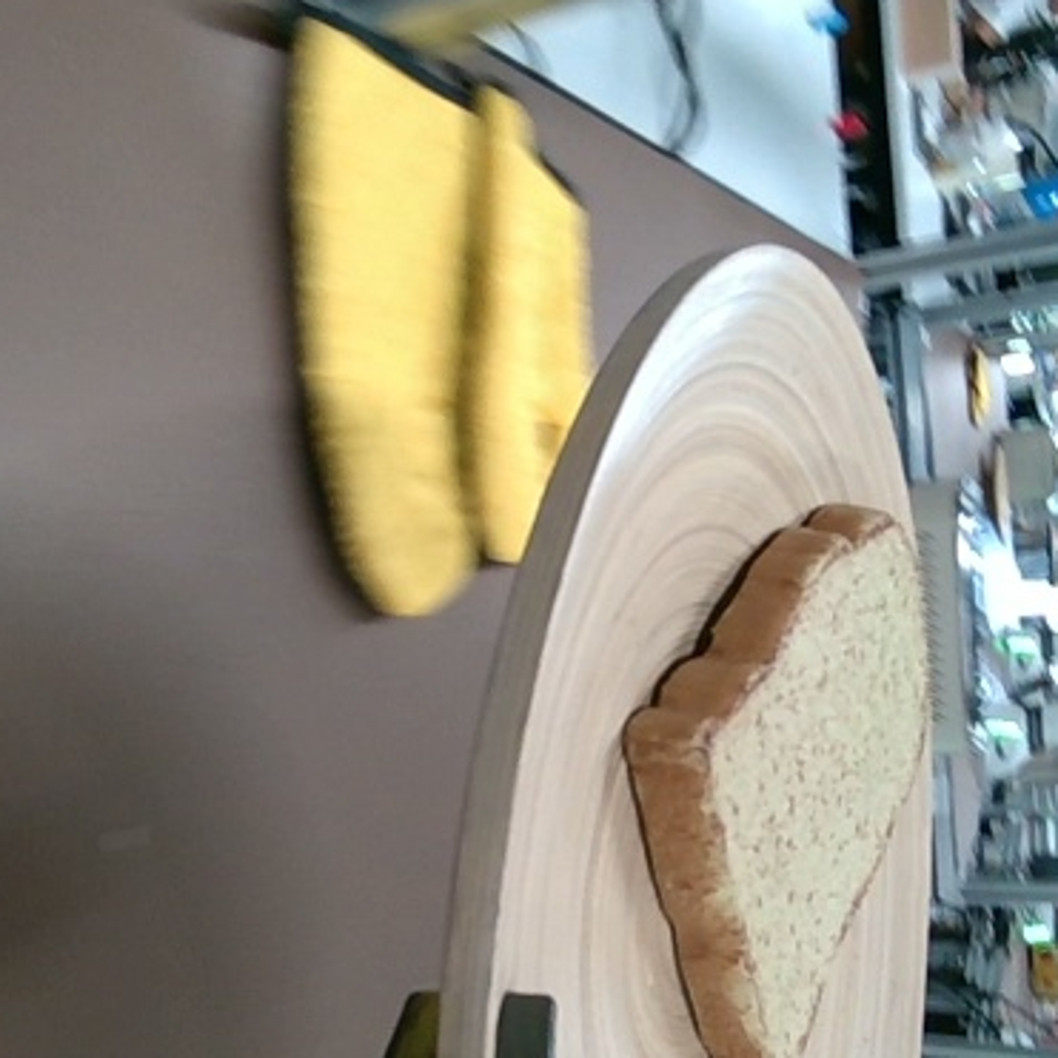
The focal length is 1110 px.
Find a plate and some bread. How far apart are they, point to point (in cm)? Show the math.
Plate: pixel (734, 414), depth ≈ 23.6 cm
Bread: pixel (777, 748), depth ≈ 24.2 cm
Gap in the image plane ≈ 7.2 cm
Depth gap = 24.2 − 23.6 = 0.6 cm
Straight-line distance = √(gap in the image plane² + depth gap²) = √(7.2² + 0.6²) = 7.2 cm
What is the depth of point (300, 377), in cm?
42.5
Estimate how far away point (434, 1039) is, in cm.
14.5
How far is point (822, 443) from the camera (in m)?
0.274
